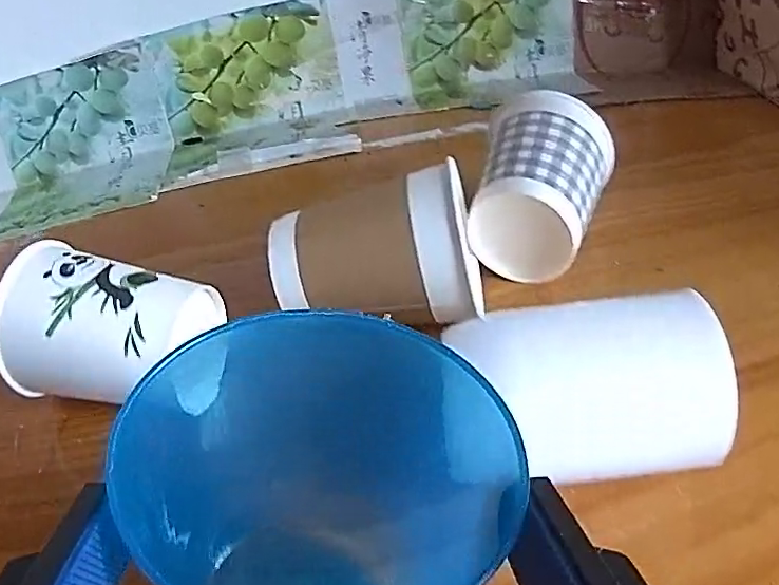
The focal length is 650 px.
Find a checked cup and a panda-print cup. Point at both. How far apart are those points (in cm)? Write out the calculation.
Checked cup: pixel (543, 186), depth ≈ 27.3 cm
Panda-print cup: pixel (99, 323), depth ≈ 24.2 cm
Gap across the image ≈ 19.3 cm
Depth gap = 27.3 - 24.2 = 3.1 cm
Total distance = √(gap across the image² + depth gap²) = √(19.3² + 3.1²) = 19.5 cm
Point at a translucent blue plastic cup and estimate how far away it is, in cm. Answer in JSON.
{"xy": [316, 492], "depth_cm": 14.1}
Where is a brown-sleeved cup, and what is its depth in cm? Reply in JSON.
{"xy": [374, 249], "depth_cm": 25.8}
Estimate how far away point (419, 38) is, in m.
0.51
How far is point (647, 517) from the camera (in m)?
0.19
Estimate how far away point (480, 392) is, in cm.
11.9
